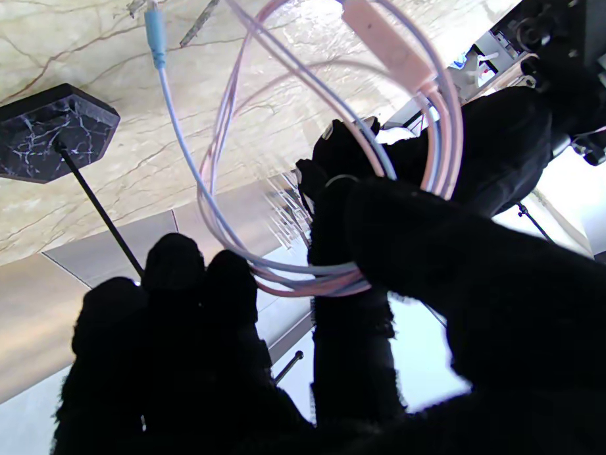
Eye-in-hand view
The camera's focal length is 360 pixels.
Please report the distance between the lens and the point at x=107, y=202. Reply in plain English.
Depth: 39.4 cm.
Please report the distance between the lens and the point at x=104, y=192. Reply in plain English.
Depth: 37.2 cm.
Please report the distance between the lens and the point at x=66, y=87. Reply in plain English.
Depth: 22.1 cm.
